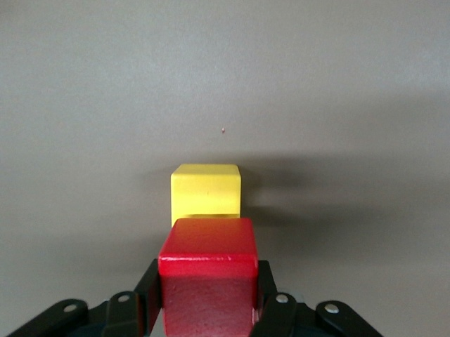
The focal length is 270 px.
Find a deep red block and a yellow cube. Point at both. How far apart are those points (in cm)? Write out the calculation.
Deep red block: at (207, 274), depth ≈ 13.6 cm
Yellow cube: at (205, 193), depth ≈ 18.5 cm
Offset across the image ≈ 3.7 cm
Depth offset = 18.5 − 13.6 = 4.9 cm
Total distance = √(offset across the image² + depth offset²) = √(3.7² + 4.9²) = 6.1 cm
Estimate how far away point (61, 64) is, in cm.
21.3
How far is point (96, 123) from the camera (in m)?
0.223
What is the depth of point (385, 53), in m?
0.215
